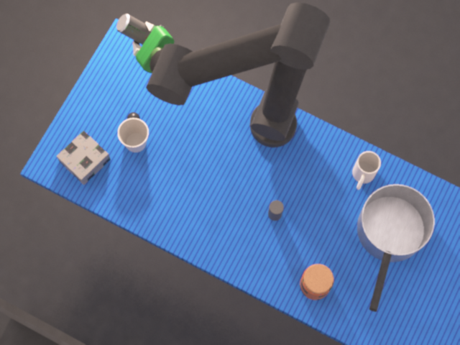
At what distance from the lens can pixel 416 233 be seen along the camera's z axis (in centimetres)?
267.0

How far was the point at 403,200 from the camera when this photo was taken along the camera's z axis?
8.851ft

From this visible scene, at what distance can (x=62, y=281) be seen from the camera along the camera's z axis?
341.9 cm

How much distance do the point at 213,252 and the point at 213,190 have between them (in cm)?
18.4

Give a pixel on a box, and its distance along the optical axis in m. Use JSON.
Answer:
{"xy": [83, 157], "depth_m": 2.672}

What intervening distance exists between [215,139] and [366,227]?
1.662 feet

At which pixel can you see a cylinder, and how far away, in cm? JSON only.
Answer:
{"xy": [275, 210], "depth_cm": 260.7}

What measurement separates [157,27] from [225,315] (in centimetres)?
134.2

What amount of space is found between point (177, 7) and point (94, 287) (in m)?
1.16

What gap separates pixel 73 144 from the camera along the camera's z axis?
8.802 feet

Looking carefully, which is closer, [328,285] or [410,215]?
[328,285]

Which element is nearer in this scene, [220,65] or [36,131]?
[220,65]

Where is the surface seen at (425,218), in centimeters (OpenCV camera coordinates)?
(55.3, 12.9, 264.8)

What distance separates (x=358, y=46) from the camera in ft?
12.12

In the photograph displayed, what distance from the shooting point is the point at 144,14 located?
3726 millimetres

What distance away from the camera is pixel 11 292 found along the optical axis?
3.41 meters

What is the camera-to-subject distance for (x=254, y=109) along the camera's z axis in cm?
274.2

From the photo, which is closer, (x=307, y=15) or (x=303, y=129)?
(x=307, y=15)

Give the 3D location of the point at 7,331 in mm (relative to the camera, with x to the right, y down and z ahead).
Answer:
(-801, 573, 3365)
